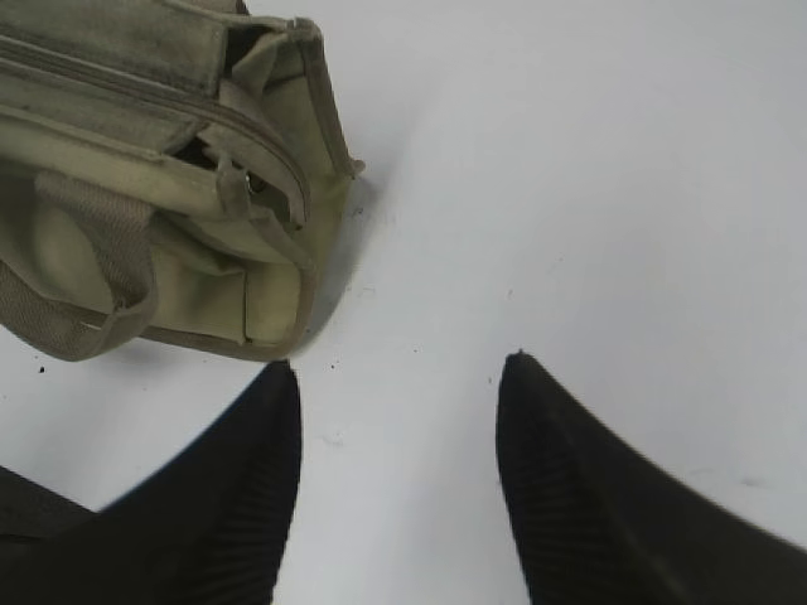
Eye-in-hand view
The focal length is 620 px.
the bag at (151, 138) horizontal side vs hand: left
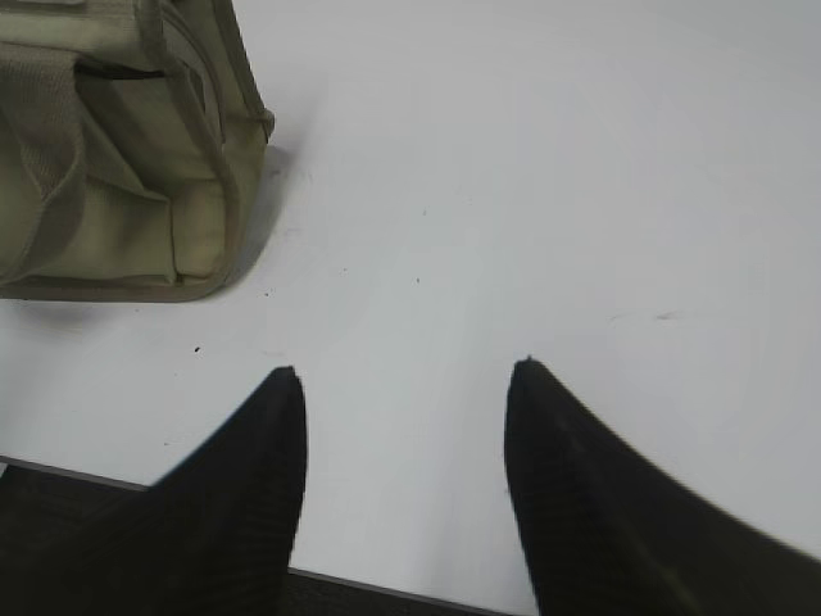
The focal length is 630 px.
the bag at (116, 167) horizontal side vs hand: left
